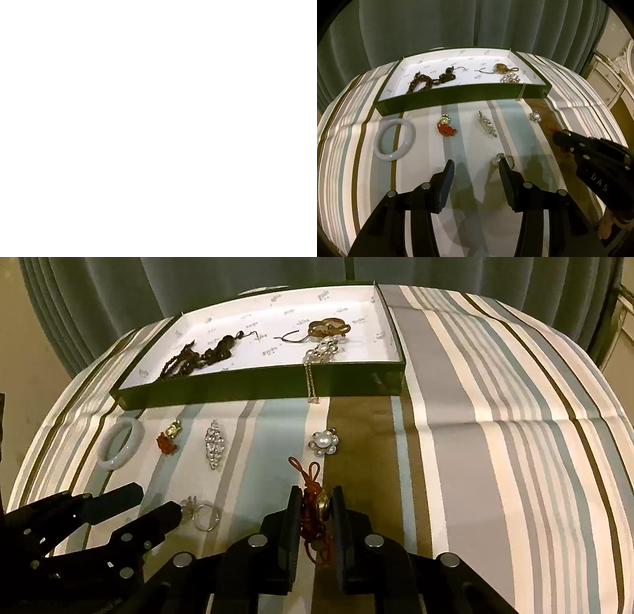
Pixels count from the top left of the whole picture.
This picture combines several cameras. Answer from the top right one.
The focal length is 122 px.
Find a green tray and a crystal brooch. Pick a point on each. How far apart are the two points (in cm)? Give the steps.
Green tray: at (455, 97), depth ≈ 18.0 cm
Crystal brooch: at (487, 126), depth ≈ 16.7 cm
Offset across the image ≈ 6.7 cm
Depth offset = 18.0 - 16.7 = 1.3 cm
Straight-line distance = √(offset across the image² + depth offset²) = √(6.7² + 1.3²) = 6.8 cm
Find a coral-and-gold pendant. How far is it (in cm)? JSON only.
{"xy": [446, 128], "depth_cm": 15.4}
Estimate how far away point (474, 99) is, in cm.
19.3
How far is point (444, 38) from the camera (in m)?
0.492
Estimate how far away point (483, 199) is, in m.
0.116
